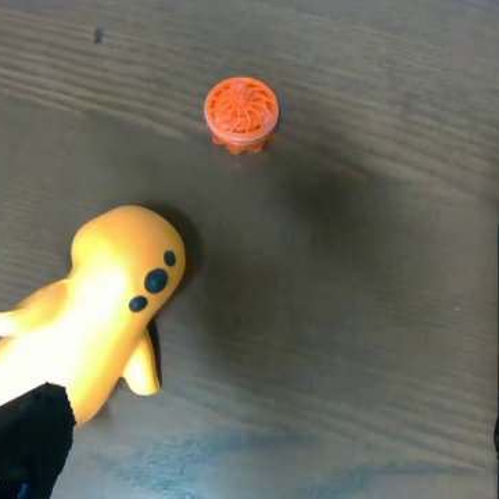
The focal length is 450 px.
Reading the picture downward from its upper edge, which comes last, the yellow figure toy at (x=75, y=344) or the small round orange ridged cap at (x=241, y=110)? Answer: the yellow figure toy
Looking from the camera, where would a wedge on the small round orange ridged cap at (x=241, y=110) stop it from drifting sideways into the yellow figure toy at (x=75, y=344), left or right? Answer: left
